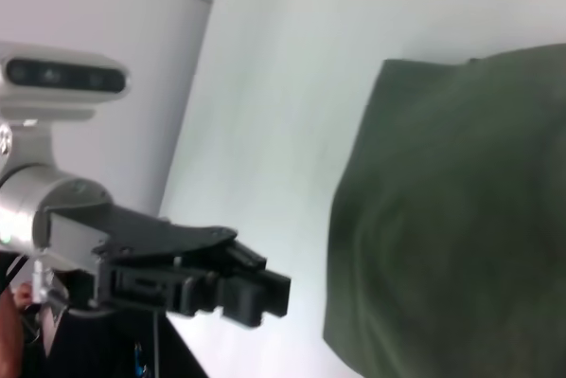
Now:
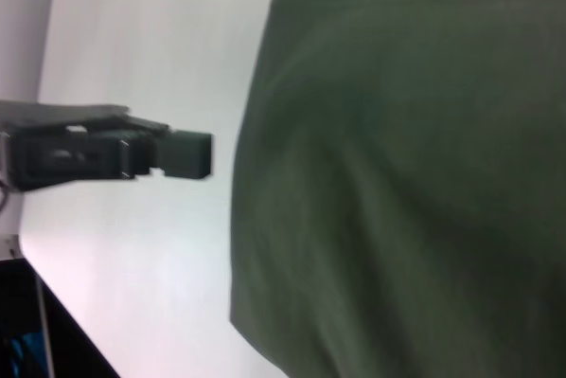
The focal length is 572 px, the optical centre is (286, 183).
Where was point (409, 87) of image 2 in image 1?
[494, 150]
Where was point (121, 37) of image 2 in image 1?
[249, 102]
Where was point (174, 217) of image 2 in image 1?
[282, 256]
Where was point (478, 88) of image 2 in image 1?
[553, 152]
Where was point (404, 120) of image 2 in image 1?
[489, 177]
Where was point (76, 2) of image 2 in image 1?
[213, 72]
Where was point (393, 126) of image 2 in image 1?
[479, 182]
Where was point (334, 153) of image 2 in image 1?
[427, 204]
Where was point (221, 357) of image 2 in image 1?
out of view
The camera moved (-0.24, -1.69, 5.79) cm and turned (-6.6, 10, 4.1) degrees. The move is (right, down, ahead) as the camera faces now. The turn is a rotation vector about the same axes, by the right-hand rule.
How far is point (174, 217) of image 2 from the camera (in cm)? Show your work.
In image 1: (282, 256)
Lens distortion: small
Without the rotation = (282, 256) rotated by (6.6, -10, -4.1) degrees = (184, 194)
Disparity in y = 194 − 217 = -23 px
Pixels from centre = 194 − 183 = 11 px
Depth = (focal length × move down − pixels from centre × move ahead) ÷ disparity = (572 × (-1.69) − 11 × 5.79) ÷ (-23) = (-966.68 − 63.69) ÷ (-23) = -1030.37 ÷ (-23) = 44.8 cm
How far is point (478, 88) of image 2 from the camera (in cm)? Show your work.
In image 1: (553, 152)
Lens distortion: small
Without the rotation = (553, 152) rotated by (6.6, -10, -4.1) degrees = (437, 74)
Disparity in x = 437 − 478 = -41 px
Pixels from centre = 437 − 286 = 151 px
Depth = (focal length × move right − pixels from centre × move ahead) ÷ disparity = (572 × (-0.24) − 151 × 5.79) ÷ (-41) = (-137.28 − 874.29) ÷ (-41) = -1011.57 ÷ (-41) = 24.7 cm
